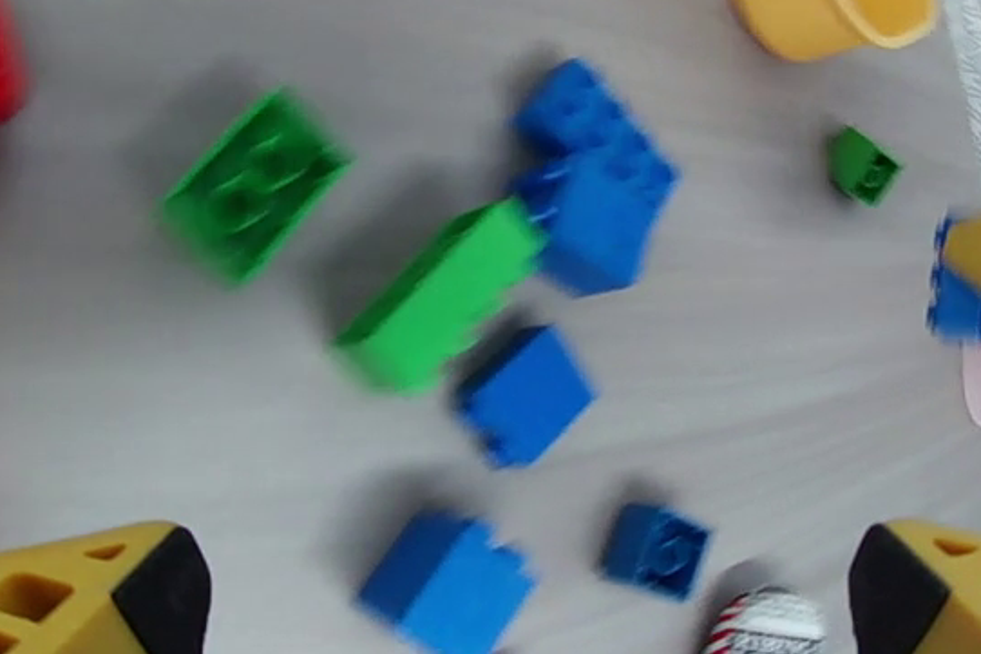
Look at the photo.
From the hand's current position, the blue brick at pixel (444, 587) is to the left.
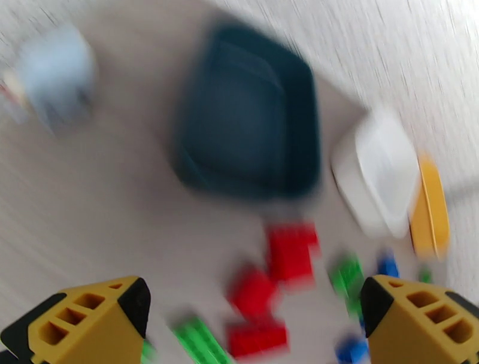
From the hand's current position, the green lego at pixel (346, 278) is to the right.
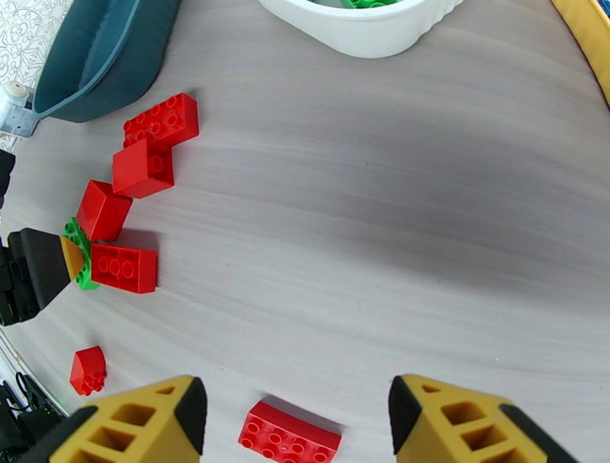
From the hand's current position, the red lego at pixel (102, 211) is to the left.
